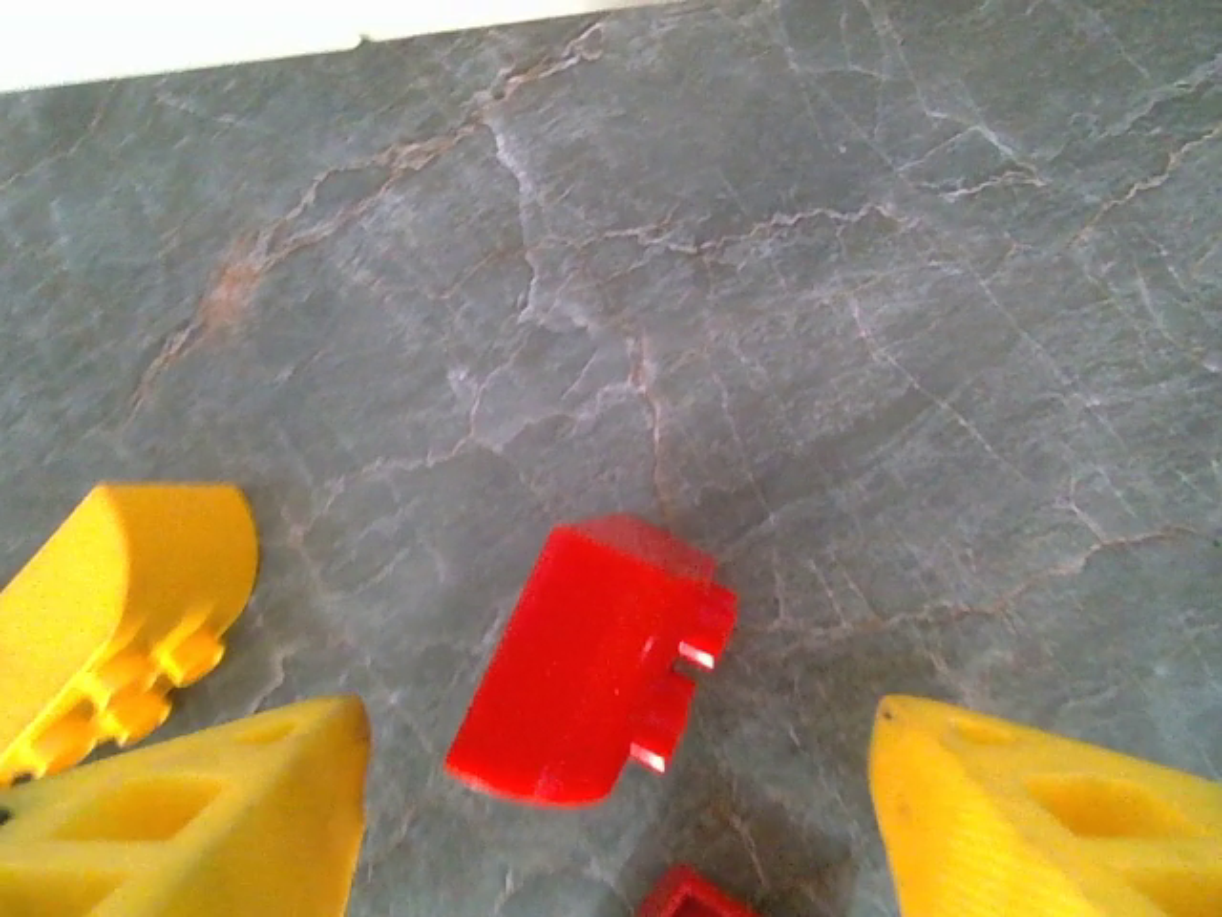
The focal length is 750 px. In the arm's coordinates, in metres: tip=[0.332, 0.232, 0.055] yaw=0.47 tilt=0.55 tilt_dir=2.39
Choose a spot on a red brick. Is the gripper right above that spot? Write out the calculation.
Red brick: pixel (594, 660)
Spot straight below the gripper: (621, 733)
Offset right in the image ≈ -0.001 m
Offset up in the image ≈ 0.011 m
Image right, in the arm's axes = (cos(yaw), sin(yaw)) = (cos(0.47), sin(0.47)) = (0.892, 0.453)
Image up, in the arm's axes = (-sin(yaw), cos(yaw)) = (-0.453, 0.892)
Move = offset right × image right + offset up × image up = -0.001 × (0.892, 0.453) + 0.011 × (-0.453, 0.892) = (-0.006, 0.009) m
Goal = tip + move = (0.332, 0.232) + (-0.006, 0.009) = (0.326, 0.241) m
Length of the move = √((-0.006)² + 0.009²) = 0.011 m
Lined up (within 0.02 m)? 0.011 < 0.02, so yes
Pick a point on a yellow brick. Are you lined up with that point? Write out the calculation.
Yellow brick: pixel (125, 602)
Spot straight below the gripper: (621, 733)
Offset right in the image ≈ -0.078 m
Offset up in the image ≈ 0.014 m
Image right, in the arm's axes = (cos(yaw), sin(yaw)) = (cos(0.47), sin(0.47)) = (0.892, 0.453)
Image up, in the arm's axes = (-sin(yaw), cos(yaw)) = (-0.453, 0.892)
Move = offset right × image right + offset up × image up = -0.078 × (0.892, 0.453) + 0.014 × (-0.453, 0.892) = (-0.076, -0.023) m
Goal = tip + move = (0.332, 0.232) + (-0.076, -0.023) = (0.256, 0.209) m
Length of the move = √((-0.076)² + (-0.023)²) = 0.079 m
Lined up (within 0.02 m)? 0.079 ≥ 0.02, so no
